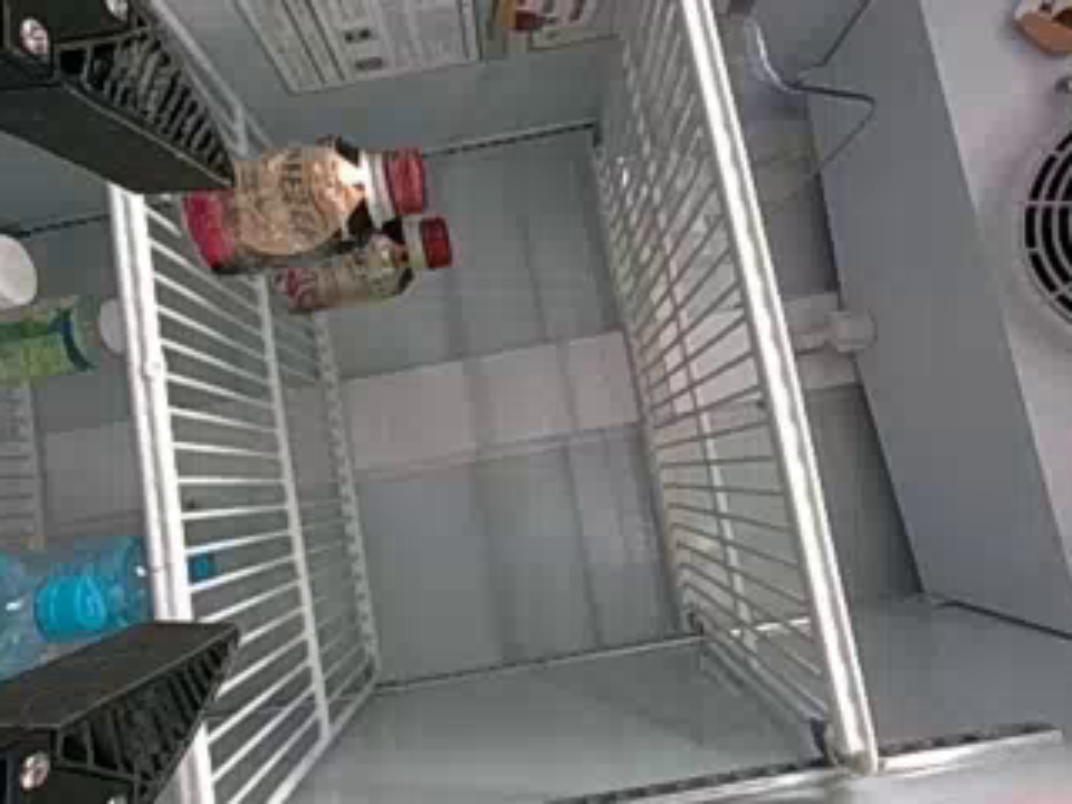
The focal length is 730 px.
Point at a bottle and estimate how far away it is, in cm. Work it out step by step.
Pixel: (319, 192)
Endpoints: (190, 226), (424, 182)
Size in pixels = sqrt((424 - 190)^2 + (226 - 182)^2) = 238 px
Actual size: about 12.7 cm
Distance = focal length * actual size / size in pixels = 730 * 12.7 / 238 = 39.0 cm
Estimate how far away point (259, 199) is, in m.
0.38
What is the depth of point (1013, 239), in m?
0.44
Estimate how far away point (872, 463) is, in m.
0.65
